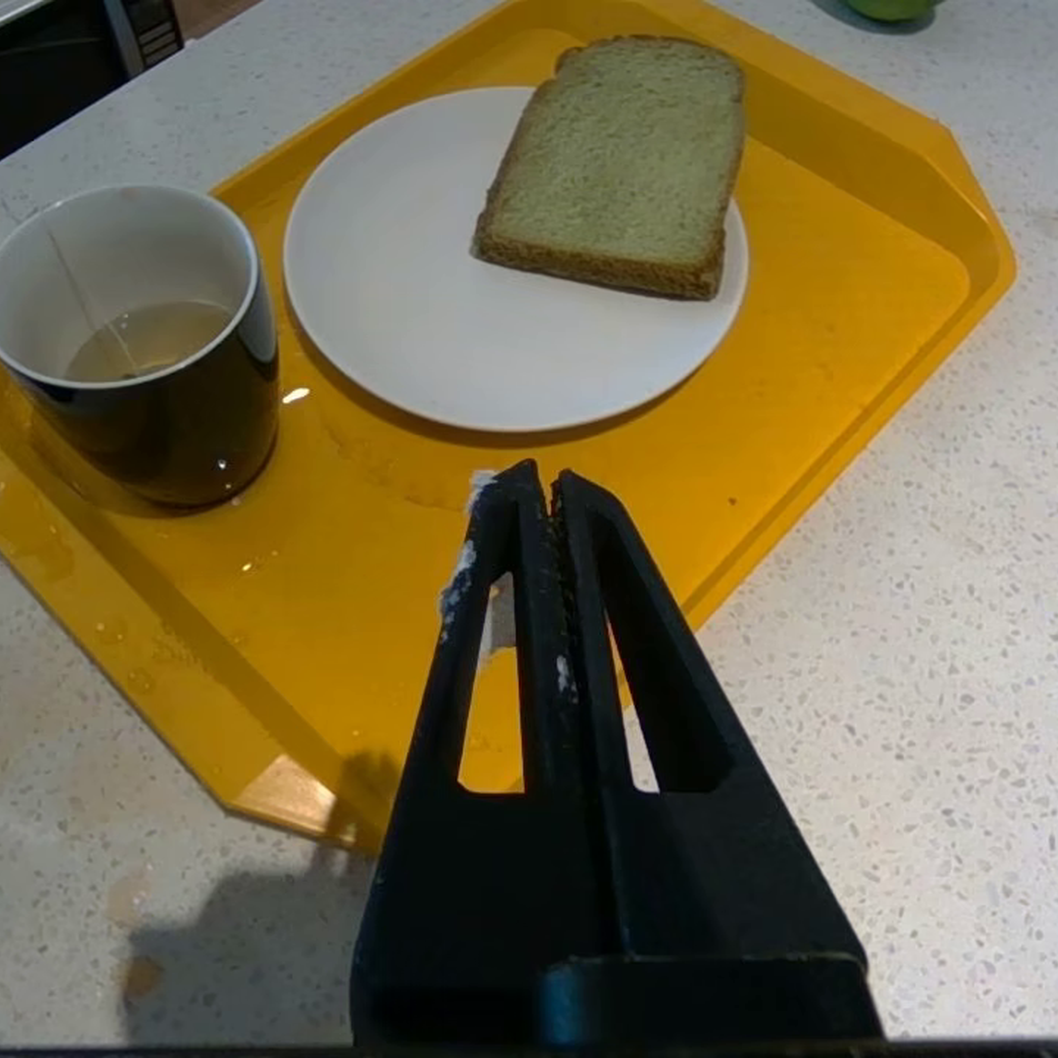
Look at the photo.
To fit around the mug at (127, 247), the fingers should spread 11.4cm.
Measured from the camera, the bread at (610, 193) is 41.6cm away.
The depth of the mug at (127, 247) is 33.9cm.
